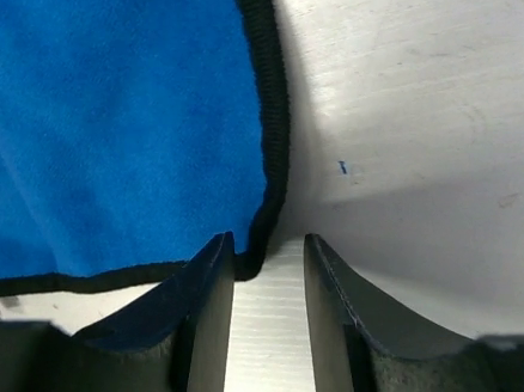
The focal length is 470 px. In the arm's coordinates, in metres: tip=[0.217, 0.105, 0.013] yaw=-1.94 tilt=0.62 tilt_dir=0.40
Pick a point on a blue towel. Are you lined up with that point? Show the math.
Blue towel: pixel (86, 121)
Going straight down, the gripper lands at: (274, 239)
Error right in the picture ~ -0.072 m
Error up in the picture ~ 0.031 m
Picture right, in the arm's axes = (cos(yaw), sin(yaw)) = (cos(-1.94), sin(-1.94)) = (-0.361, -0.933)
Picture up, in the arm's axes = (-sin(yaw), cos(yaw)) = (0.933, -0.361)
Move = error right * picture right + error up * picture up = -0.072 * (-0.361, -0.933) + 0.031 * (0.933, -0.361) = (0.055, 0.056) m
Target = tip + move = (0.217, 0.105) + (0.055, 0.056) = (0.272, 0.161) m
Distance to move = sqrt(0.055**2 + 0.056**2) = 0.078 m
Lined up (within 0.02 m)? 0.078 >= 0.02, so no
